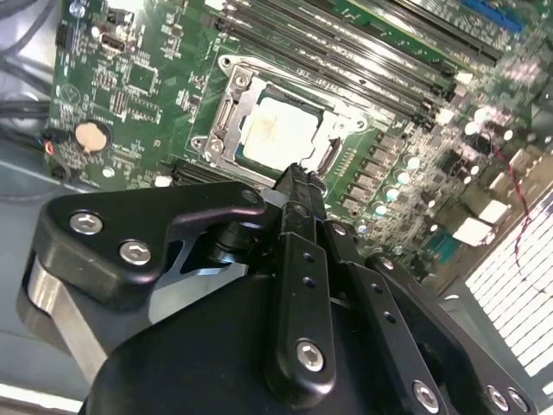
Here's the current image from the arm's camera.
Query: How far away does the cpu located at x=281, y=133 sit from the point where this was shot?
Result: 8.7 inches
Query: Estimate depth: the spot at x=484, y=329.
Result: 8.6 inches
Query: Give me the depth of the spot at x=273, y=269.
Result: 3.6 inches
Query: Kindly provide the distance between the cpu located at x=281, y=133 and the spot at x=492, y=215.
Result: 6.0 inches
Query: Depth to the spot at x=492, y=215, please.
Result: 9.0 inches
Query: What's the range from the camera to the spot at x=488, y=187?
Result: 9.2 inches
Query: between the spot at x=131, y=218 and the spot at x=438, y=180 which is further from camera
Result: the spot at x=438, y=180
